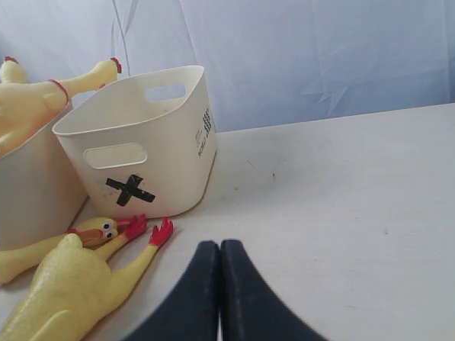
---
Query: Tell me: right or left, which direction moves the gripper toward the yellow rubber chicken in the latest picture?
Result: left
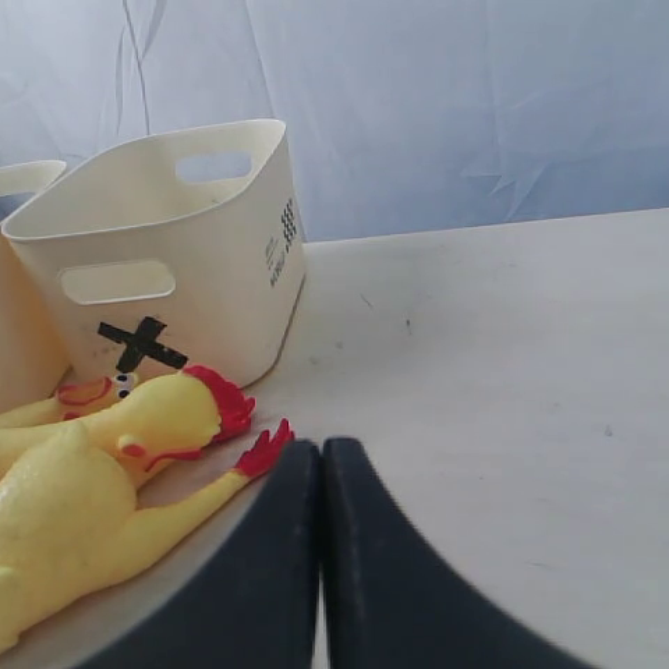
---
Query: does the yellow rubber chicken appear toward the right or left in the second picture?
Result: left
